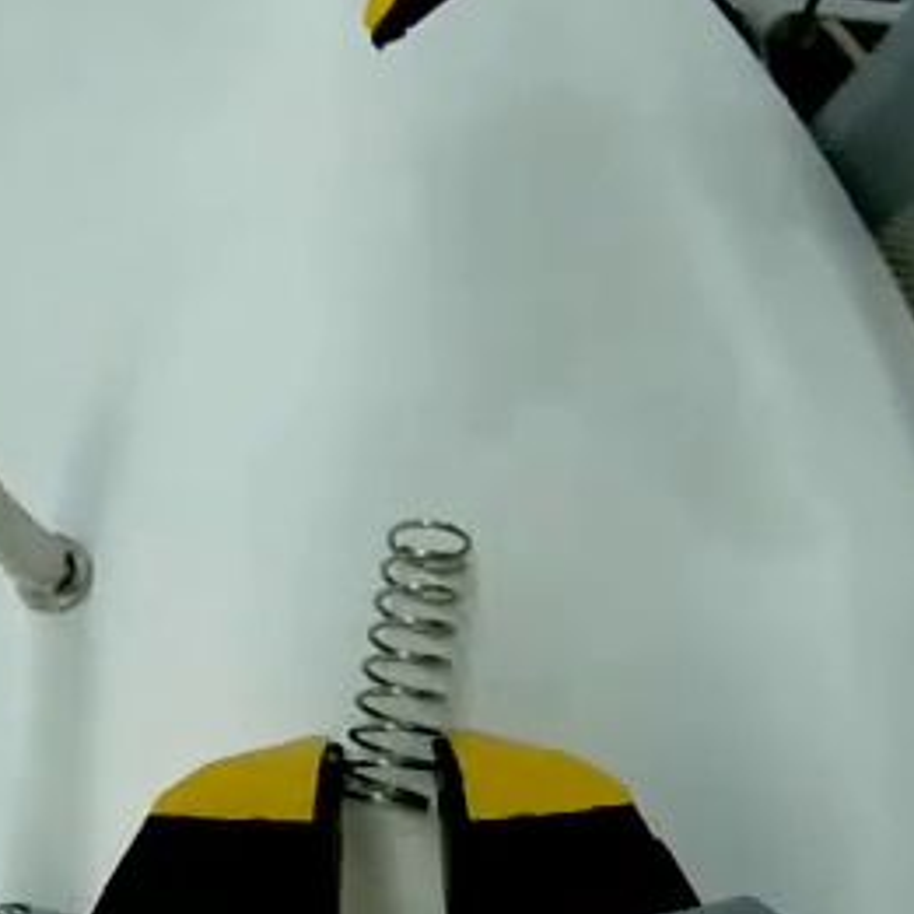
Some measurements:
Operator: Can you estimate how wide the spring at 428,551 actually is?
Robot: roughly 1.7 centimetres
